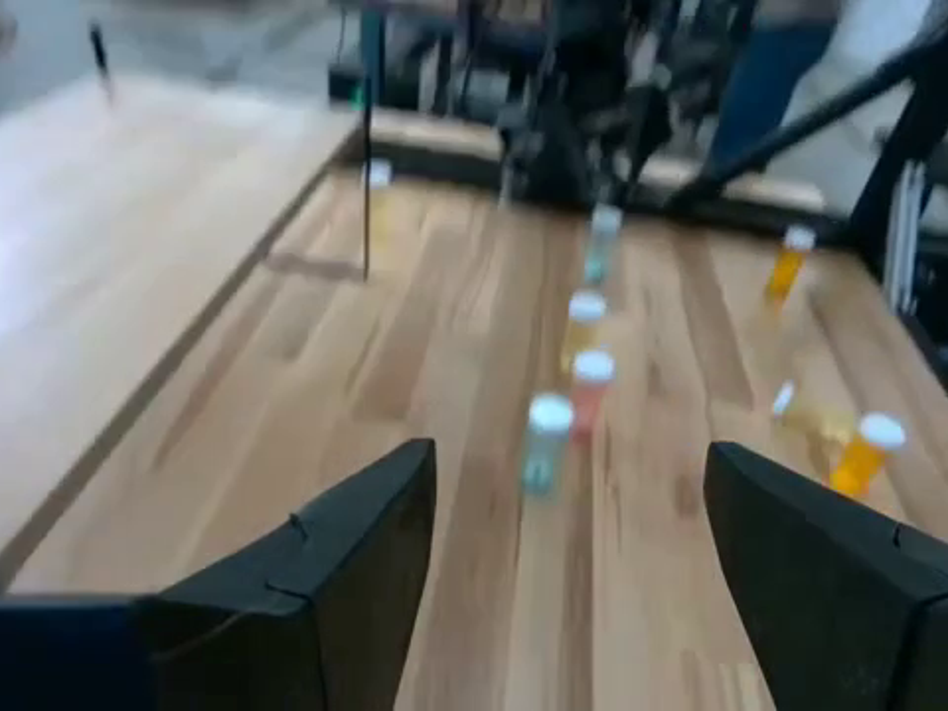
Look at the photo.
How far is it, along the gripper's heading, from the fingertips to the white cap seen at (883,433)?
Around 0.274 m to go.

How much lateral travel brings the tool tip in line with the white cap seen at (883,433)?
About 0.220 m to the right.

